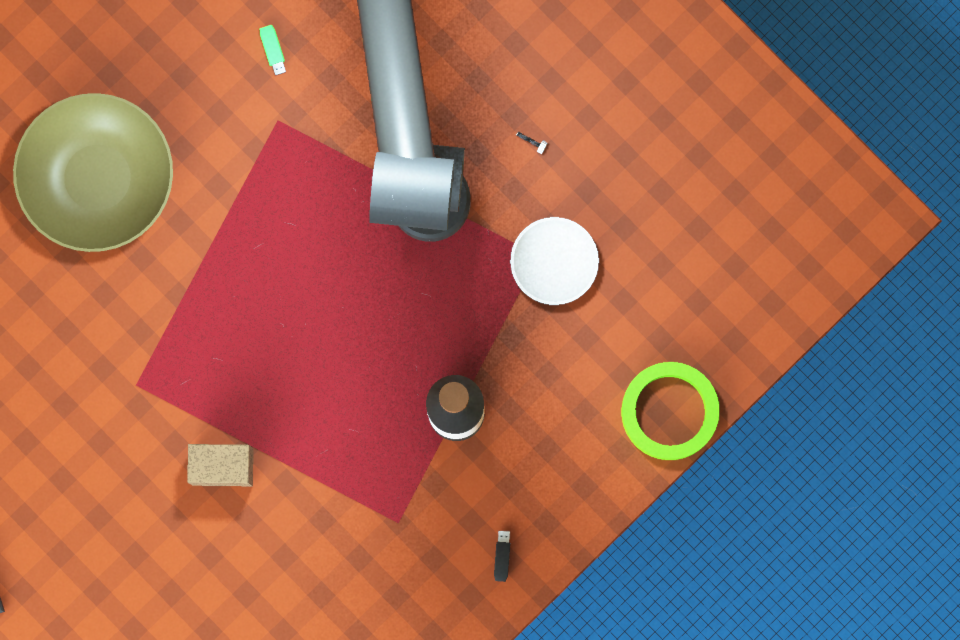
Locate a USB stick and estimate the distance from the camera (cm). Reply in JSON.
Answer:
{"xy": [272, 49], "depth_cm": 369.0}

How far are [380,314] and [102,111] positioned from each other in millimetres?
371

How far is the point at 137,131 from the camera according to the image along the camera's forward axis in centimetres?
367.2

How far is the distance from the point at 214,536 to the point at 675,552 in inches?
35.70

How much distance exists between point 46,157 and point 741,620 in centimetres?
119.9

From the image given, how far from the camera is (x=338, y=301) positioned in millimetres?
3670

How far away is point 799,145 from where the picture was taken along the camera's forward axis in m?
3.685

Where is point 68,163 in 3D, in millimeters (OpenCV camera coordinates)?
(-445, -169, 3683)

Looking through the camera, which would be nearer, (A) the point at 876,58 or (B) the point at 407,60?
(B) the point at 407,60

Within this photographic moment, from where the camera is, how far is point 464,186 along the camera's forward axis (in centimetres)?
364.6

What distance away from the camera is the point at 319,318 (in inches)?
144.40

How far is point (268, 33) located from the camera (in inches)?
145.33

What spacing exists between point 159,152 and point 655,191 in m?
0.537

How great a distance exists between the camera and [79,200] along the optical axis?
3679mm

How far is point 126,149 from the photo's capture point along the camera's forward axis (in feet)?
12.086

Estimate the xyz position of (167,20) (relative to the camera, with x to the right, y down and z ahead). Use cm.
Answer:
(-34.0, -32.6, 370.2)

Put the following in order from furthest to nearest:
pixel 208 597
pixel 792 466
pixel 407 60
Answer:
1. pixel 792 466
2. pixel 208 597
3. pixel 407 60
